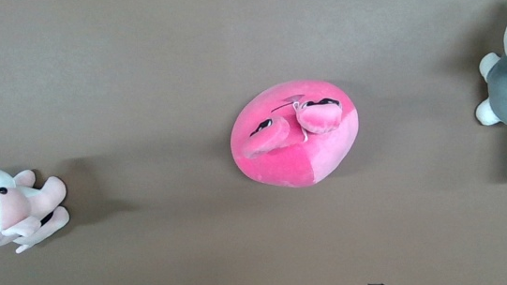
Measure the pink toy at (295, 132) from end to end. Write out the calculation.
Actual size ≈ 17.5 cm
Endpoints: (232, 128), (355, 137)
Size in the image = √((355 − 232)² + (137 − 128)²) = 123 px
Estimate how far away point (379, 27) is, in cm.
56.1
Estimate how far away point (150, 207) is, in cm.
63.6
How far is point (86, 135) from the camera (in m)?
0.611
